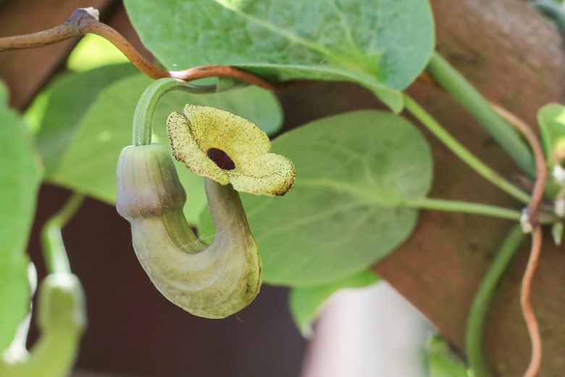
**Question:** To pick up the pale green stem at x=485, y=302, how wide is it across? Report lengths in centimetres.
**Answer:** ~0.4 centimetres.

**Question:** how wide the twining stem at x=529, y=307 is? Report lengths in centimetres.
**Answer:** ~0.2 centimetres.

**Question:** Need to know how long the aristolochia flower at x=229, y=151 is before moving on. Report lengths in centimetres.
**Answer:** ~2.3 centimetres.

